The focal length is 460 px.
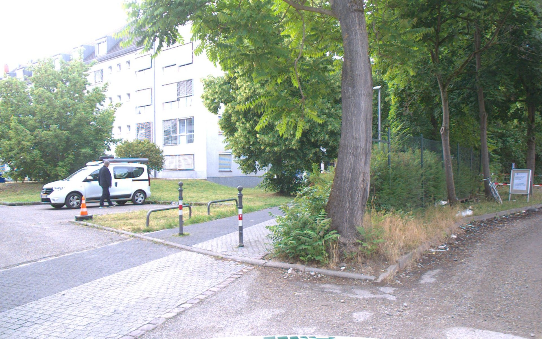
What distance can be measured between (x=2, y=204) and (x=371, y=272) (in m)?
21.1

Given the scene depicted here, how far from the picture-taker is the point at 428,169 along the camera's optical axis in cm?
1285

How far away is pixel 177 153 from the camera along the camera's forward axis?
40.5 meters

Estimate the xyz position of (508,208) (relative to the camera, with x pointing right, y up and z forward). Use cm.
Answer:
(686, -117, 1341)

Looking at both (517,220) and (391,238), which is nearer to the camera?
(391,238)

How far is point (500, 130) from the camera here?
26.1m

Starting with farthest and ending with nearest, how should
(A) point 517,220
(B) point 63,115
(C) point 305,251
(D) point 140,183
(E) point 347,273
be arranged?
1. (B) point 63,115
2. (D) point 140,183
3. (A) point 517,220
4. (C) point 305,251
5. (E) point 347,273

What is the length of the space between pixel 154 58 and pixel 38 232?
16.7 feet

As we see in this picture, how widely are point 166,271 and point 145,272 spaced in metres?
0.30

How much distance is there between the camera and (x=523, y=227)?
1049cm

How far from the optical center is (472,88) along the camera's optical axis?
17041mm

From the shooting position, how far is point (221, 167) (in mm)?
39300

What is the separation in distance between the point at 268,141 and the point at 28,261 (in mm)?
15105

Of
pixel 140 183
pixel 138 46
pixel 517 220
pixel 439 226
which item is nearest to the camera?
pixel 138 46

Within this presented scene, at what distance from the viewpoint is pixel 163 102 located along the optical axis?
41890 millimetres

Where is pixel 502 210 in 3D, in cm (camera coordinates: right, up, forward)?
(650, -119, 1308)

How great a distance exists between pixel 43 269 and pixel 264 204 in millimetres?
11112

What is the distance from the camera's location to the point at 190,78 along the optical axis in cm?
3926

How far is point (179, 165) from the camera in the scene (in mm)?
40360

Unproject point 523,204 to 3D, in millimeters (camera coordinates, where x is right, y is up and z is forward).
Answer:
(7880, -1134, 14488)

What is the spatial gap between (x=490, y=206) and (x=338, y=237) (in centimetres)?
877

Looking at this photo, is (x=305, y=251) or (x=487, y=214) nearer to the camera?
(x=305, y=251)

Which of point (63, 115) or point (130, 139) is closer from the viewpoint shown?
point (63, 115)
